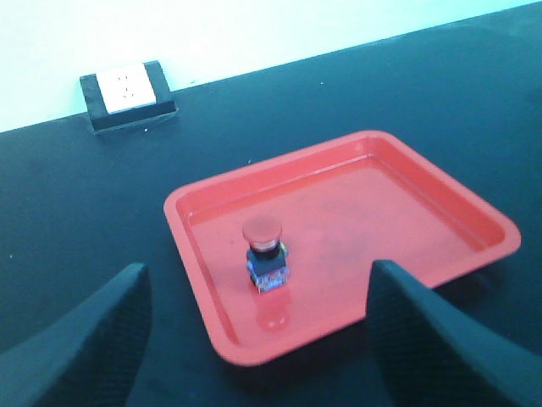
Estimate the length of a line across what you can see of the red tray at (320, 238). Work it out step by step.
Physical span ≈ 32.9 cm
Edge pixels: (192, 285), (465, 187)
Span in the image = √((465 - 192)² + (285 - 187)²) = 290 px
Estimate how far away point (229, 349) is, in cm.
35.4
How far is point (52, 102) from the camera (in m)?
0.78
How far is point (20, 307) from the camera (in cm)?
45.0
